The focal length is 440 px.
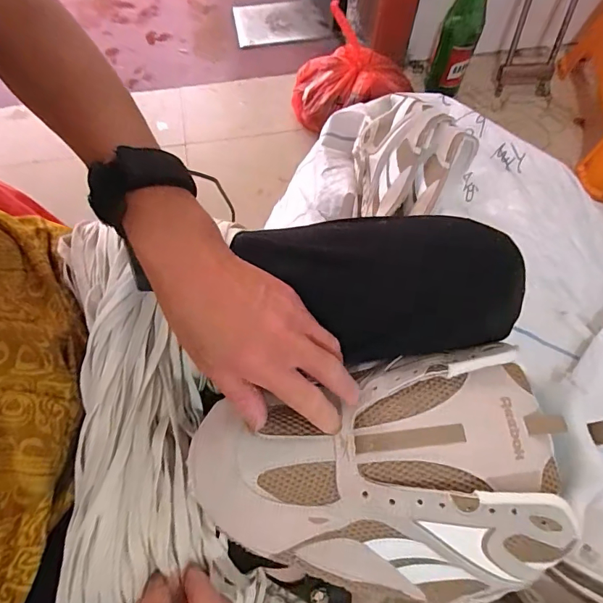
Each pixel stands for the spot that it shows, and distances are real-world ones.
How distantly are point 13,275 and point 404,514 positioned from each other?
297mm

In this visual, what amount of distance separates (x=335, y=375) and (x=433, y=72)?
0.792 meters

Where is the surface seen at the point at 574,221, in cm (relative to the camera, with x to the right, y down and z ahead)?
(42.2, -12.4, 65.8)

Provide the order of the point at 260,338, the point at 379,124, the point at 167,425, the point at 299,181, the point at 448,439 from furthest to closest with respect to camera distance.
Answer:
the point at 299,181 > the point at 379,124 > the point at 167,425 > the point at 448,439 > the point at 260,338

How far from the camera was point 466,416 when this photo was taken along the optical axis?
27.4cm

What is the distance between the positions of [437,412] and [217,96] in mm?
795

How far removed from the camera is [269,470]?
26.5 cm

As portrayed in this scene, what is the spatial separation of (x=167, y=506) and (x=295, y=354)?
129mm

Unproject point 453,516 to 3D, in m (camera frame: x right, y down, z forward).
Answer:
(0.090, 0.126, 0.259)

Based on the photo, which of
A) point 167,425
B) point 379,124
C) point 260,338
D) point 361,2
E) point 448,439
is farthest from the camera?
point 361,2

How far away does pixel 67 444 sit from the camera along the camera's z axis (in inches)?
11.62

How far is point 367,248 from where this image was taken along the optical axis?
0.291 m

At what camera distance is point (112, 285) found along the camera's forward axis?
1.023ft

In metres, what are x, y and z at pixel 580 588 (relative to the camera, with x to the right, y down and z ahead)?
(0.308, 0.316, 0.481)

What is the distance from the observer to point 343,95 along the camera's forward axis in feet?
2.490

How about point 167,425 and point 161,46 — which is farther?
point 161,46

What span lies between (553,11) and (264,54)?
70.3 cm

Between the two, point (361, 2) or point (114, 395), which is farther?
point (361, 2)

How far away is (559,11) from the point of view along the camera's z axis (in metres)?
0.953

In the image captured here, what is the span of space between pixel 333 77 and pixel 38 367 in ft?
2.326

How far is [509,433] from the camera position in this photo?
0.894 ft

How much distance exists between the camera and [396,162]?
55.7 centimetres
